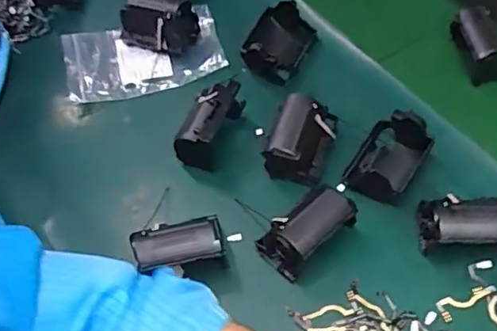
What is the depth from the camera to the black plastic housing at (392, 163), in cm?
46.9
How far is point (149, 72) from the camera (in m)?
0.56
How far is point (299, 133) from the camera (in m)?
0.46
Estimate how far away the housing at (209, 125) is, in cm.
49.1
